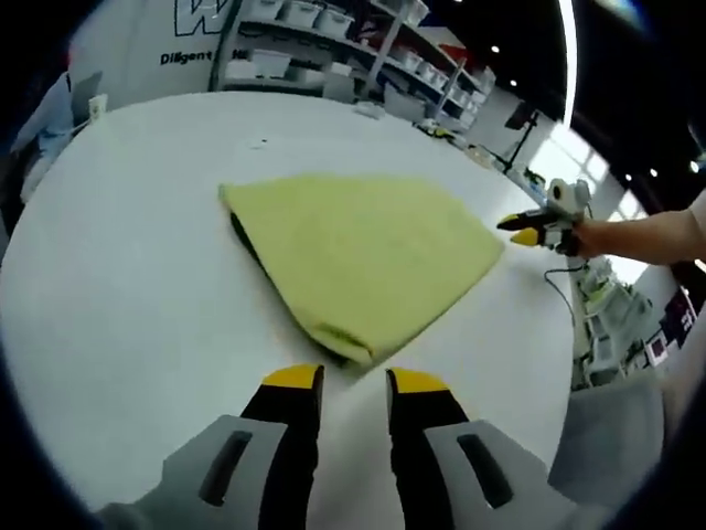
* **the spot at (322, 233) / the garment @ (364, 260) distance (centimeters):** 4.5
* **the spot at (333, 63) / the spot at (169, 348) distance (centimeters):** 252.0
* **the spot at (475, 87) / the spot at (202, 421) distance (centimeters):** 515.3
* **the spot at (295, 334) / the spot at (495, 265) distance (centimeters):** 30.3
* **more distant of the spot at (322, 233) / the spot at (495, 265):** spot at (495, 265)
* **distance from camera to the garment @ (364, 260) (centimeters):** 20.6
